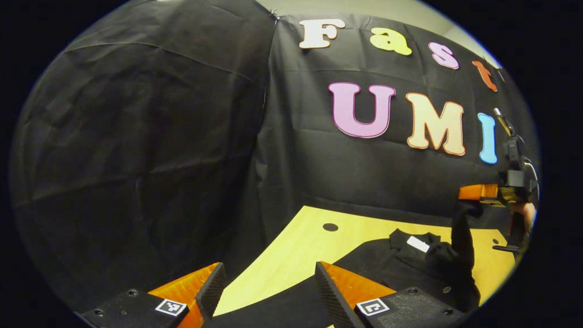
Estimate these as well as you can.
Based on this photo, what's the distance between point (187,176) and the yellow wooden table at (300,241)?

37 centimetres.

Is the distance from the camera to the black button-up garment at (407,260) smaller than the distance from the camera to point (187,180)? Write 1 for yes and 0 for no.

1

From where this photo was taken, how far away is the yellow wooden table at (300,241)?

42 centimetres.

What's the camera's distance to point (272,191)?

89 centimetres.

